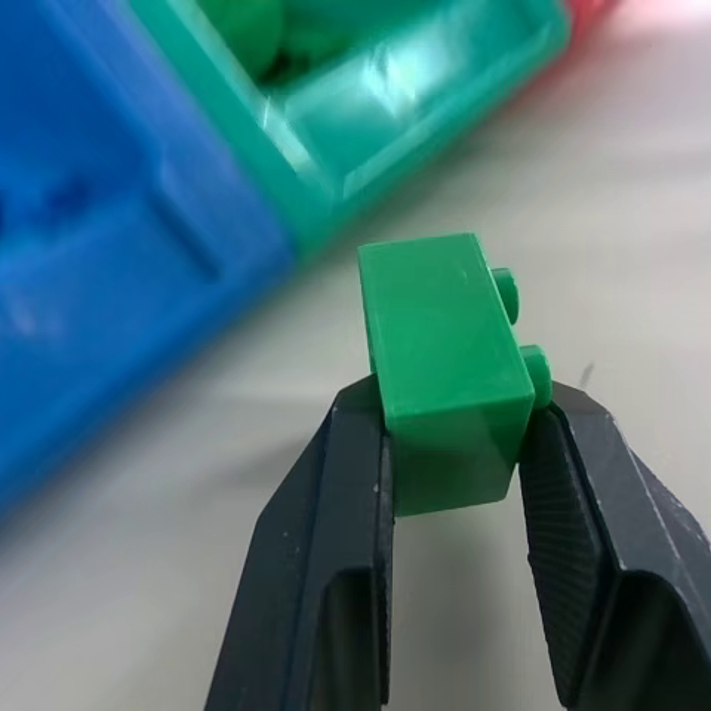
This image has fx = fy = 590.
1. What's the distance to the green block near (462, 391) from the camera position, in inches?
2.9 inches.
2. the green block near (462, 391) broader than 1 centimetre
Yep.
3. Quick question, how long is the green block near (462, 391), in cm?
4.2 centimetres.
